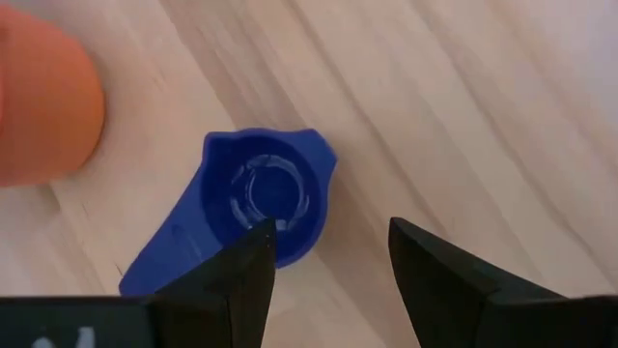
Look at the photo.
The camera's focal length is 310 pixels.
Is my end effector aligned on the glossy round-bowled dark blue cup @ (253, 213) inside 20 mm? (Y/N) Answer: N
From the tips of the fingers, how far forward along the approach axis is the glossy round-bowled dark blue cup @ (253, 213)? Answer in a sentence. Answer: The remaining forward travel before the fingers are even with the glossy round-bowled dark blue cup @ (253, 213) is 29 mm.
